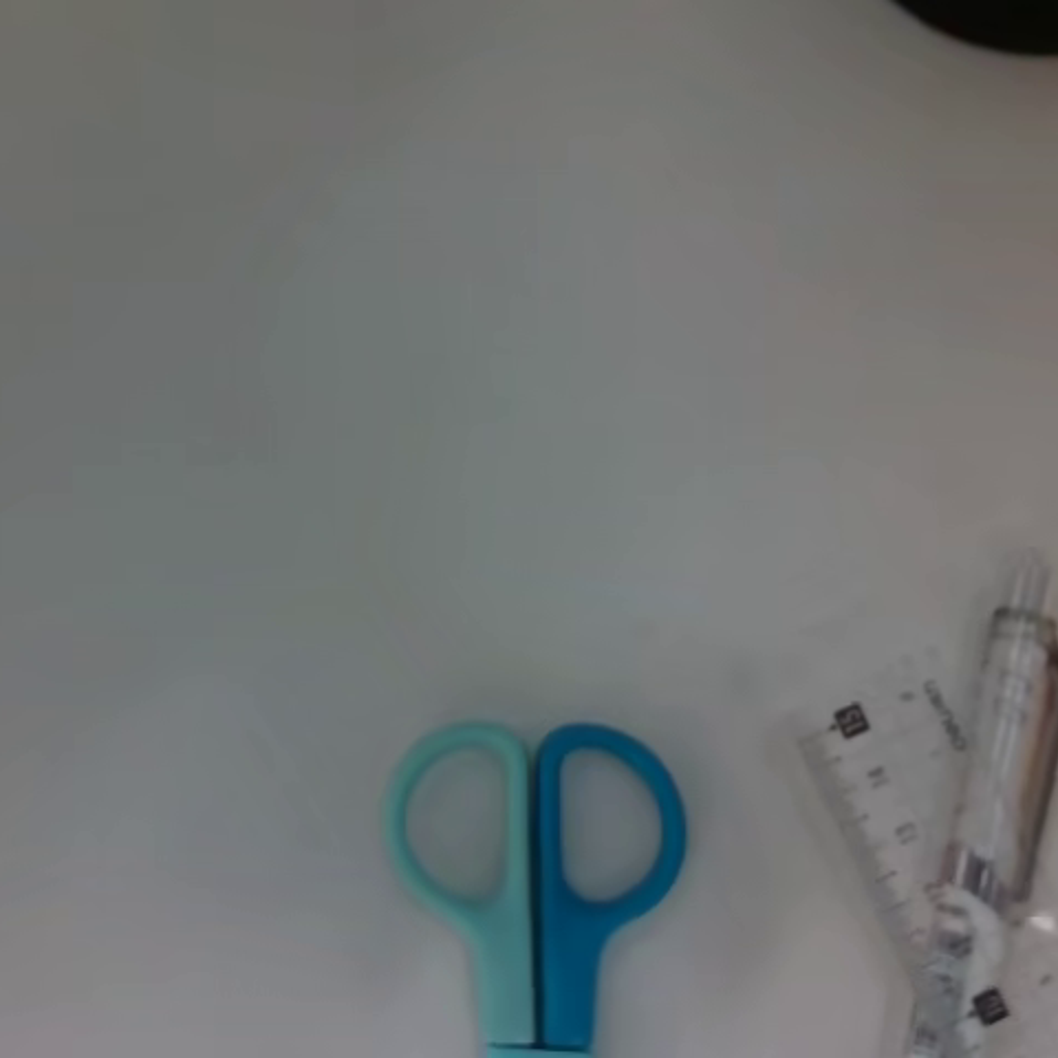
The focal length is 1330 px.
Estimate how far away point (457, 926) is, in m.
0.24
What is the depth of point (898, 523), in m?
0.25
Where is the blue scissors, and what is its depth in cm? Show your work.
Pixel: (534, 937)
Opposite edges: (411, 890), (666, 890)
Size in the image = 666 - 411 = 255 px
True size: about 4.5 cm
Distance from the camera = focal length * true size / size in the image = 1330 * 4.5 / 255 = 23.5 cm
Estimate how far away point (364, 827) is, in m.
0.24
